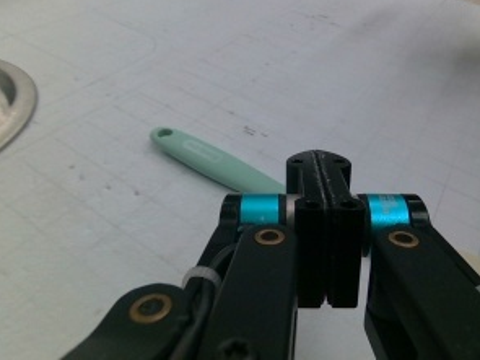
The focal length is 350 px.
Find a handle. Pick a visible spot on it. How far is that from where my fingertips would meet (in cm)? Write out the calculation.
Where the fingertips would meet: pixel (311, 188), depth ≈ 11.4 cm
Handle: pixel (217, 165), depth ≈ 17.9 cm
Ahead = object depth − fingertip depth = 17.9 − 11.4 = 6.5 cm
Right of the fingertips ≈ -4.2 cm
Down from the fingertips ≈ -0.7 cm
Total distance = √(ahead² + right² + down²) = √(6.5² + (-4.2)² + (-0.7)²) = 7.8 cm
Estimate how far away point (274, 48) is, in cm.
29.8
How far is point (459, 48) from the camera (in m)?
0.336
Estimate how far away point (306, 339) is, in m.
0.128
